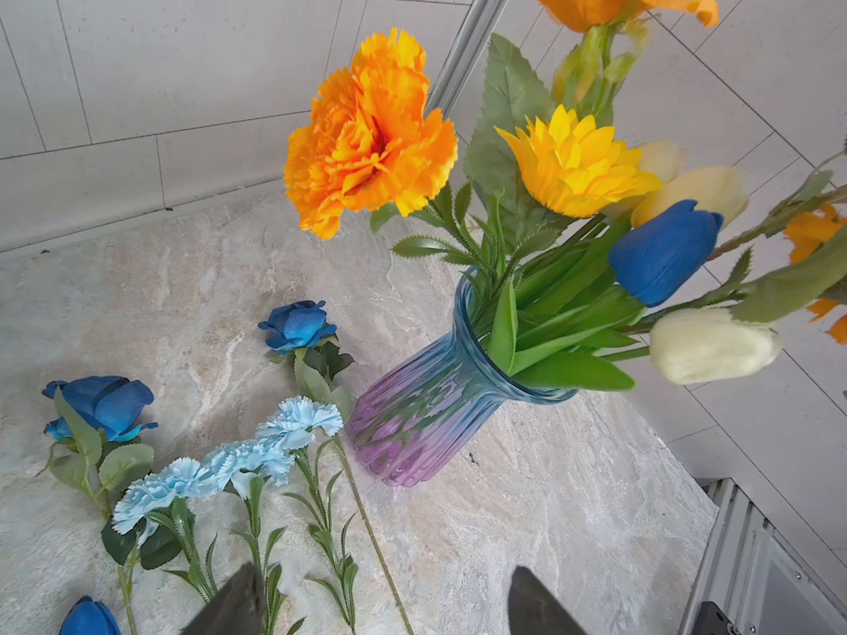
To shift the view from the blue-purple vase near (x=423, y=424) toward the blue tulip bud near (x=662, y=252), should the camera pan left or right?
right
Viewing this photo upside down, on which side of the blue tulip bud near (x=662, y=252) does the blue-purple vase near (x=423, y=424) appear: left or right?
right
Would the lens need a longer focus distance for the blue tulip bud near (x=662, y=252) than for the blue-purple vase near (x=423, y=424)?
no
Which direction should the blue-purple vase near (x=423, y=424) be pushed, toward the camera or away from the camera, so it ends up the same distance from the lens as the blue tulip bud near (x=662, y=252)?
toward the camera
